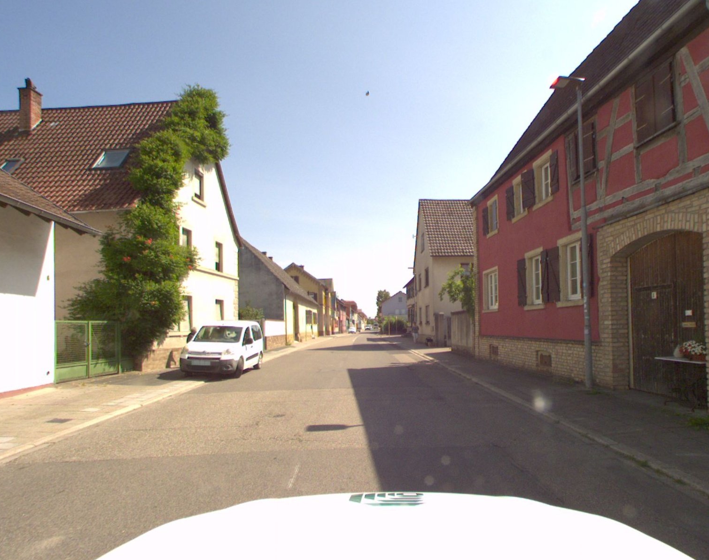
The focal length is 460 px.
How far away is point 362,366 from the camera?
16379mm

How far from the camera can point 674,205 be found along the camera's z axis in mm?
7210

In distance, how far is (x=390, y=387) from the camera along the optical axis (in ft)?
35.0

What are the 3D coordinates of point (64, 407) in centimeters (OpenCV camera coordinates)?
(-559, 247, 902)

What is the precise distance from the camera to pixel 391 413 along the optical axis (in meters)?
7.52

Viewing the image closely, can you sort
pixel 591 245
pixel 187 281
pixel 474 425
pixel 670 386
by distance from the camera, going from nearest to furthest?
1. pixel 474 425
2. pixel 670 386
3. pixel 591 245
4. pixel 187 281

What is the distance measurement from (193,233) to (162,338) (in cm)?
497

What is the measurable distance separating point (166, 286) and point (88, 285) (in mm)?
2635

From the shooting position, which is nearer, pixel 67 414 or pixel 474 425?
pixel 474 425

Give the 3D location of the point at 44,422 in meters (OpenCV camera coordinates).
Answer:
(-5.07, 2.33, 7.64)

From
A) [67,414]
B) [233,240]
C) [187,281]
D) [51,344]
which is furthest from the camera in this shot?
[233,240]

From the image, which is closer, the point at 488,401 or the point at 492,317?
the point at 488,401

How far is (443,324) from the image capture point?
89.6ft

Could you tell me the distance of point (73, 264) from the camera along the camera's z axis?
52.7ft

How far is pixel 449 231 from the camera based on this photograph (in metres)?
31.7

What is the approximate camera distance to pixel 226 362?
13.4 metres

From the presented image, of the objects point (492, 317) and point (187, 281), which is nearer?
point (492, 317)

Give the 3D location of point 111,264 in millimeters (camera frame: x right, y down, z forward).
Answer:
(-7624, -410, 14971)

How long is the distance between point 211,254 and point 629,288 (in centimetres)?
1701

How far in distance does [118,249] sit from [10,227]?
459 cm

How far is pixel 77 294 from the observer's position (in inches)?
624

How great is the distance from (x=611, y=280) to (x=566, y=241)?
2.27m

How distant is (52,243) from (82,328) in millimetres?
3537
